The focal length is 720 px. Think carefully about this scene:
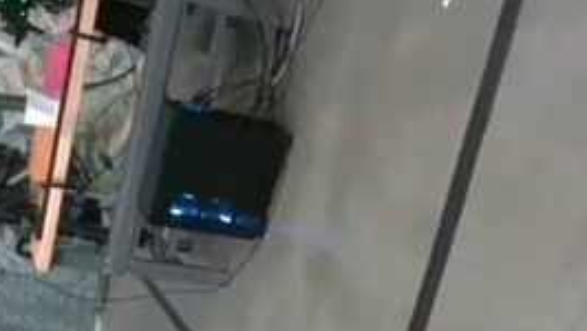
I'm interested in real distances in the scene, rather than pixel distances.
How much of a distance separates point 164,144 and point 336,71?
0.652 m

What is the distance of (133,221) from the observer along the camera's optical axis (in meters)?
2.430

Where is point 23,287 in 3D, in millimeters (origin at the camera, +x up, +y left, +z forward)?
(-574, 1275, 3243)

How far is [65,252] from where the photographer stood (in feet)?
8.324

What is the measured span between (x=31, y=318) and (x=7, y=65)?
4.007ft

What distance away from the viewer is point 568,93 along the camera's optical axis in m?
1.624

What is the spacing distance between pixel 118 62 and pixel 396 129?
1410mm

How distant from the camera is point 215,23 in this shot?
319.2 cm

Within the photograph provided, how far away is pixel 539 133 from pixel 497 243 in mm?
264

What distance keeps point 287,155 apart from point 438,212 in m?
0.899

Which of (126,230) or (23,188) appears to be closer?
(126,230)

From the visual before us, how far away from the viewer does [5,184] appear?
2.798 m

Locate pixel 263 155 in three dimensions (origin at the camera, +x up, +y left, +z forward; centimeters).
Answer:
(3.0, 11.2, 262.2)

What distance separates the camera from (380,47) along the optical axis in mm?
2345

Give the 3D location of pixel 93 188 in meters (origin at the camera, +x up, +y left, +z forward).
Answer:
(-0.091, 0.773, 2.728)

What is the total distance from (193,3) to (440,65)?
1.227m

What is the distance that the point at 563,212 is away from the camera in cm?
154.5

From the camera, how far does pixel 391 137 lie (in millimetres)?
2174

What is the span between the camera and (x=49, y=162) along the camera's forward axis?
2.464m
